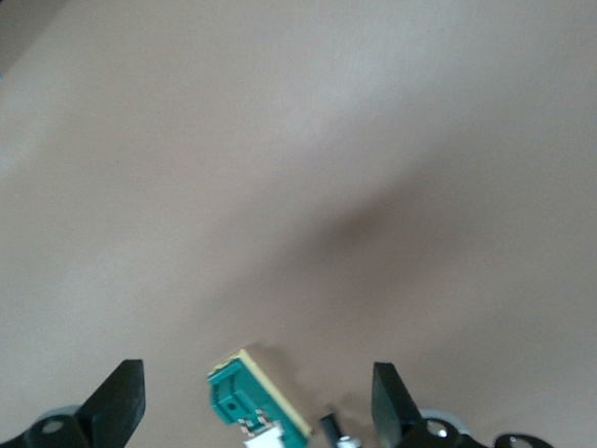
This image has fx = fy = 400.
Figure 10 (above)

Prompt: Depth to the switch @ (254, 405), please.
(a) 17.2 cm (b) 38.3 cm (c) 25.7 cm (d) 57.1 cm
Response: b

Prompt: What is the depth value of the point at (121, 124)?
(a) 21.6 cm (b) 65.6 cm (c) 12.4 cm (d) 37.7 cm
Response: d

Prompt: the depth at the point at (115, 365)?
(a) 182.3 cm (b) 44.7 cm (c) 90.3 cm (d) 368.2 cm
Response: b

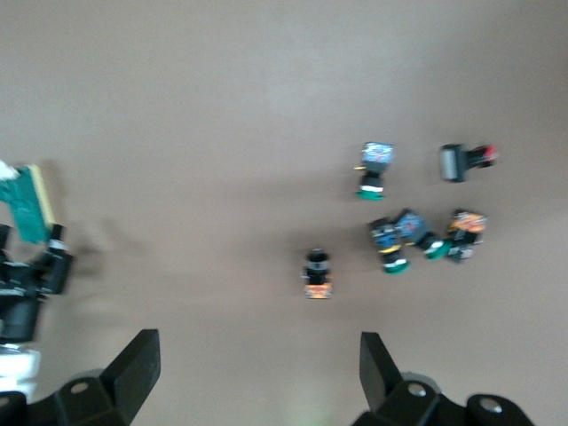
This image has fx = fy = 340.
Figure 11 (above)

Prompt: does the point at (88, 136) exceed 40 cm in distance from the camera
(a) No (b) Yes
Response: b

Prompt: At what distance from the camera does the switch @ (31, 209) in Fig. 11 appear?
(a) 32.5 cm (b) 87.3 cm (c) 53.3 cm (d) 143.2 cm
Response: c

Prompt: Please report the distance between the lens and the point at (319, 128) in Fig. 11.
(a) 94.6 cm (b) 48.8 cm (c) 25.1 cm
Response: b

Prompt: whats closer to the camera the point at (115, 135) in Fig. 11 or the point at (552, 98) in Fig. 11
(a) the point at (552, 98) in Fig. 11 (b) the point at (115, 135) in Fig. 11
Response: a

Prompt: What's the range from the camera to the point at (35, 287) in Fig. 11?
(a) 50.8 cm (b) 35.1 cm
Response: a

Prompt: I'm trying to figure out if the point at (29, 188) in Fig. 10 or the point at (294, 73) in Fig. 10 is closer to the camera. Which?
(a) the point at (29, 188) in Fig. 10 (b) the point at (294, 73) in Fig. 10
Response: b

